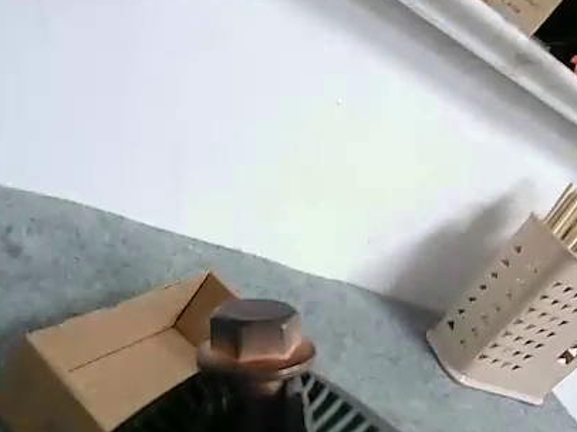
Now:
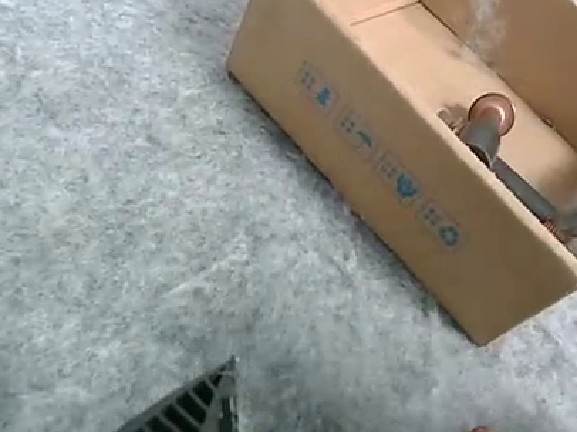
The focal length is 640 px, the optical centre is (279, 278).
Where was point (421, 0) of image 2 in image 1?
[175, 325]
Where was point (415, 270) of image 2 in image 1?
out of view
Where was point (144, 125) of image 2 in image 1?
out of view
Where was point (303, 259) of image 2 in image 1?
out of view
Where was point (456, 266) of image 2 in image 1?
out of view
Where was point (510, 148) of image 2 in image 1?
out of view
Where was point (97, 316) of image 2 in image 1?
out of view
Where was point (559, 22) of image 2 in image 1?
hidden
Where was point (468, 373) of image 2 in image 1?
out of view
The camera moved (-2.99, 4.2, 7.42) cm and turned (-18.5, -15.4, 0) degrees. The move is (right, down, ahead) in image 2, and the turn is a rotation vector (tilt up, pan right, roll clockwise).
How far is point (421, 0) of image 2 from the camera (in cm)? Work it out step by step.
Same point in image 1: (175, 325)
Lens distortion: small
Corrected for the turn = (175, 325) rotated by (18.5, 15.4, 0) degrees = (349, 114)
Shift in y = 114 - 0 = 114 px
Pixels from centre = 114 - 278 = -164 px
Depth = (focal length * move down - pixels from centre * move ahead) / shift = (640 * 4.2 - (-164) * 7.42) / 114 = (2688 - (-1216.88)) / 114 = 3904.88 / 114 = 34.3 cm
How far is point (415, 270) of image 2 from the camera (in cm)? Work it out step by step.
Same point in image 1: out of view, so can't triangulate
Estimated depth ~ 23.9 cm
